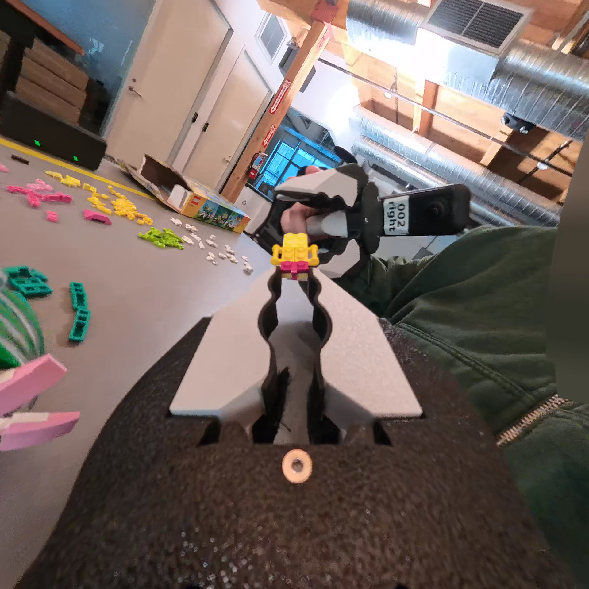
In this picture, how far from the camera is the grey table at (127, 302) (millimeters)?
232 mm

What depth does the camera see the open lego box at (197, 199) at (millimeters)?
594 mm

How far does the camera sit from pixel (519, 232) (millimeters)?
259 mm

